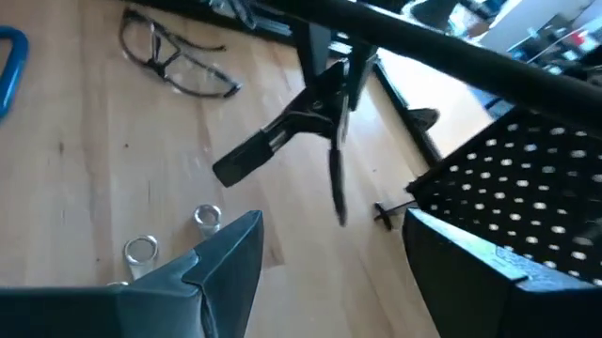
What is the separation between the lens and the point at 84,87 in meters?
0.269

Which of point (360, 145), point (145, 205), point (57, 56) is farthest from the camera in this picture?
point (360, 145)

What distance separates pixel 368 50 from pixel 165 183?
0.195 meters

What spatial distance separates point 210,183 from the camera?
280mm

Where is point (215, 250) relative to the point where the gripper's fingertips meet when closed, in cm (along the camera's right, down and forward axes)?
(-3.3, 0.1, -3.6)

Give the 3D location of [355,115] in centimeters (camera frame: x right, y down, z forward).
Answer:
(7.4, -8.6, 48.0)

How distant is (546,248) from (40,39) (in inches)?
20.08

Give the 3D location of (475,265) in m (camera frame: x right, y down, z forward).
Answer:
(0.037, 0.021, 0.067)

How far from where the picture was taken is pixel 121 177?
242 millimetres

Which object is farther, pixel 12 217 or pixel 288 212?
pixel 288 212

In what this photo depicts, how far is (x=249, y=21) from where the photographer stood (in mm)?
436

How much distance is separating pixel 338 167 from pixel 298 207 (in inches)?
5.98

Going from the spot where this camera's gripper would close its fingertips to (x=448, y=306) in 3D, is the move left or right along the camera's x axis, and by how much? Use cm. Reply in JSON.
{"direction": "right", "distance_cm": 2.6}

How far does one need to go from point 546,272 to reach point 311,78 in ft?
0.518

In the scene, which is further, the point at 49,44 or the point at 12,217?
the point at 49,44

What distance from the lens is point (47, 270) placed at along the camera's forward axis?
0.613ft

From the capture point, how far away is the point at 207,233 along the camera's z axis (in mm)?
251

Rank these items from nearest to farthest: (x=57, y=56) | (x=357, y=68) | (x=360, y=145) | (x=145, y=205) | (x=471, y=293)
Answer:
(x=471, y=293) → (x=357, y=68) → (x=145, y=205) → (x=57, y=56) → (x=360, y=145)

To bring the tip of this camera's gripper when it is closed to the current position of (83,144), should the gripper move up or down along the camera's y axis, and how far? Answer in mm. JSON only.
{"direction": "up", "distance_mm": 40}

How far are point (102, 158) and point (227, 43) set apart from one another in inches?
9.56

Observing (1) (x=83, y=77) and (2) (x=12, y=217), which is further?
(1) (x=83, y=77)

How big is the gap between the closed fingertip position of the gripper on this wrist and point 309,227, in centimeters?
20.5

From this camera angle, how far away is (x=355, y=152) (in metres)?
0.424

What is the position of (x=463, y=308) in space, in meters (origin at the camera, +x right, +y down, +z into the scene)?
(0.037, 0.033, 0.072)

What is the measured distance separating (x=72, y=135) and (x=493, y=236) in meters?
0.411

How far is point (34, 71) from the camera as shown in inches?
9.99

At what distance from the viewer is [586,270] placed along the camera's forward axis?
269 mm
